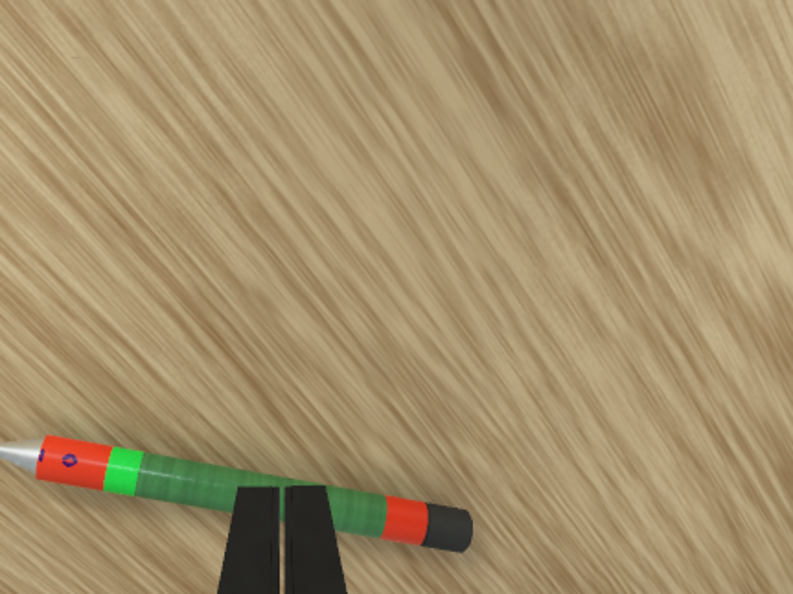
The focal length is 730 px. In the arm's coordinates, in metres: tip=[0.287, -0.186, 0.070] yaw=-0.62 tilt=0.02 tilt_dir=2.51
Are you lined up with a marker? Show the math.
Marker: at (221, 488)
Going straight down, the gripper lands at: (288, 282)
Gap right in the picture ≈ -0.018 m
Gap up in the picture ≈ -0.057 m
Picture right, in the arm's axes = (cos(yaw), sin(yaw)) = (cos(-0.62), sin(-0.62)) = (0.814, -0.581)
Picture up, in the arm's axes = (-sin(yaw), cos(yaw)) = (0.581, 0.814)
Move = gap right * picture right + gap up * picture up = -0.018 * (0.814, -0.581) + (-0.057) * (0.581, 0.814) = (-0.048, -0.036) m
Goal = tip + move = (0.287, -0.186) + (-0.048, -0.036) = (0.239, -0.222) m
Distance to move = sqrt((-0.048)^2 + (-0.036)^2) = 0.060 m
Lined up (within 0.02 m)? 0.060 >= 0.02, so no
